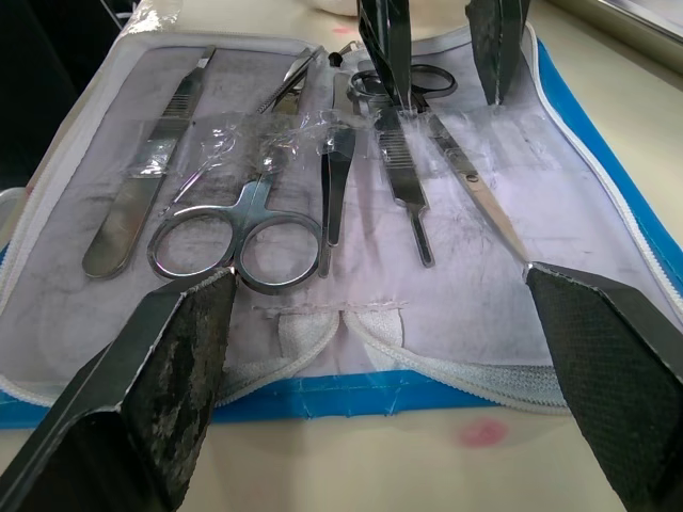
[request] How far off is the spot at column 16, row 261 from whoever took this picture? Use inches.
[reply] Around 3.9 in.
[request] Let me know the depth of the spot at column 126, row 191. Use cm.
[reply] It's roughly 11.7 cm from the lens.
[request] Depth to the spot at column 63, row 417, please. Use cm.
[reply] It's 5.3 cm away.
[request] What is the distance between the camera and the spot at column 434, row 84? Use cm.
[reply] Approximately 15.7 cm.
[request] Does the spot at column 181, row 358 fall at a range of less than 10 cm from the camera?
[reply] yes
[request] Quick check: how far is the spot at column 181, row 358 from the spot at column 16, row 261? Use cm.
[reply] I'd say 6.1 cm.
